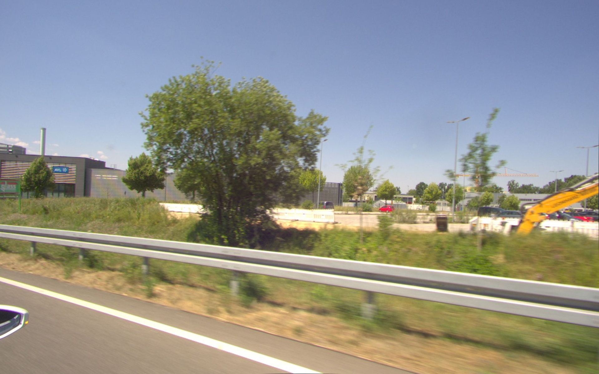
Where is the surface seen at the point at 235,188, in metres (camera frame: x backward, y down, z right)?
(-13.39, -0.19, -2.83)

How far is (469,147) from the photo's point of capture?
10.8m

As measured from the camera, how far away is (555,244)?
9.91m

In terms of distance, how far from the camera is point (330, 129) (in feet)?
46.8

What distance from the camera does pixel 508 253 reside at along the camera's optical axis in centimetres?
1009

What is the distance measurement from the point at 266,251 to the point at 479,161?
9073 millimetres

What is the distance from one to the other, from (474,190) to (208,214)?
1114 cm

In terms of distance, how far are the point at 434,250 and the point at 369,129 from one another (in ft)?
16.7

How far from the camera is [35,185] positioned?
57947 millimetres

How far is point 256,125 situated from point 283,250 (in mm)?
5200

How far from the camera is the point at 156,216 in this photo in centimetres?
1884

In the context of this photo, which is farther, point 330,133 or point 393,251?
point 330,133

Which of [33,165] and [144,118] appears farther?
[33,165]

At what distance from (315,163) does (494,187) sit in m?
6.82

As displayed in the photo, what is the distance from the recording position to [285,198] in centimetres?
1333

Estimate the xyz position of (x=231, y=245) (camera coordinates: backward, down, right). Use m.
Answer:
(-13.91, 2.29, -3.11)

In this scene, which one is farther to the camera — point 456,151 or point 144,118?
point 456,151

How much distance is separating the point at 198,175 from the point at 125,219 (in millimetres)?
10549

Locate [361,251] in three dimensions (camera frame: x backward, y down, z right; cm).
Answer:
(-1213, 222, 245)

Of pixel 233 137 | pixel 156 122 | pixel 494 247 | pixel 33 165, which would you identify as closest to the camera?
pixel 494 247

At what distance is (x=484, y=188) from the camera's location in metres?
11.3

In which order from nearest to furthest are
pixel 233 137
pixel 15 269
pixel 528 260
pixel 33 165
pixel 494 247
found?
pixel 15 269 → pixel 528 260 → pixel 494 247 → pixel 233 137 → pixel 33 165

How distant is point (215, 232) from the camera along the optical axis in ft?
46.6
